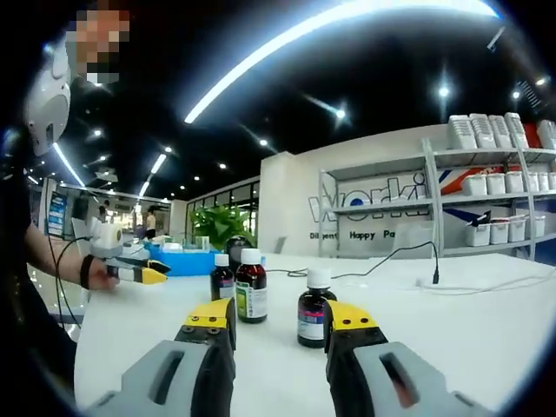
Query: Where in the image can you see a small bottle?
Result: (221, 278)
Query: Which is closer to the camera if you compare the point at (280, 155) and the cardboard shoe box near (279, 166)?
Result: no cardboard shoe box visible
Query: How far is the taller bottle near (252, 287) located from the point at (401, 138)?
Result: approx. 2.91 m
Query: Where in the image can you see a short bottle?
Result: (312, 298)
